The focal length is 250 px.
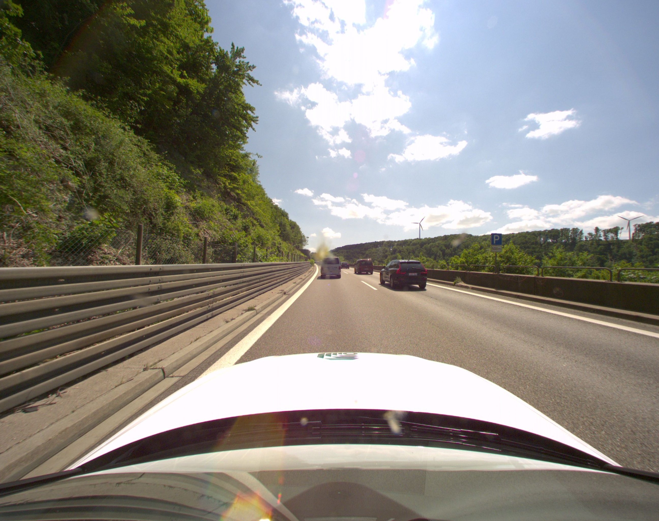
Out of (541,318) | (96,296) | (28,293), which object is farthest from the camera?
(541,318)

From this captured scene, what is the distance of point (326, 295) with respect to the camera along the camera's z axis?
36.7 feet

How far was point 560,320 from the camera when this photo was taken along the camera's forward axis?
6108 millimetres

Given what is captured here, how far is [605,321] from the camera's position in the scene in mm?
5907

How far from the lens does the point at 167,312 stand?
14.6 feet

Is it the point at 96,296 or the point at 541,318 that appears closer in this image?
the point at 96,296

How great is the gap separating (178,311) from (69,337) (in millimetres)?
1940

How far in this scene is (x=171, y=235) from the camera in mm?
9377

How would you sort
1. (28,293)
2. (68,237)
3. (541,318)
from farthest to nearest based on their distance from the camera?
(541,318), (68,237), (28,293)

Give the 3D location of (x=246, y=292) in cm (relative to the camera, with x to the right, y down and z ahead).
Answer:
(-351, 134, 995)

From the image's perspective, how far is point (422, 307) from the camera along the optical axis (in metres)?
8.04

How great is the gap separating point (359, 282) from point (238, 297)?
11.4 m

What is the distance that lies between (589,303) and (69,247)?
45.5ft

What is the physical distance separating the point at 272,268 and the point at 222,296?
6118 mm

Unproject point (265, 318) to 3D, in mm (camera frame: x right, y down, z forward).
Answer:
(-1876, 1588, 6687)

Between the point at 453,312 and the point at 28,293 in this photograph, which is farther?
the point at 453,312

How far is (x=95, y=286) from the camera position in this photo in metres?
3.07

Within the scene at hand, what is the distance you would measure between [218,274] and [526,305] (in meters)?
9.58

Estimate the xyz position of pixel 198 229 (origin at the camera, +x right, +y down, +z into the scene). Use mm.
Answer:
(-6842, -1445, 12421)

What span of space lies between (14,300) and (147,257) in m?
6.21

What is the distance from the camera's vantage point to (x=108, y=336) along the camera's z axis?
3.27 metres

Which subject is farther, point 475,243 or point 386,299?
point 475,243

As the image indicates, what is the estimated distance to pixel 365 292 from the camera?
12.0 metres
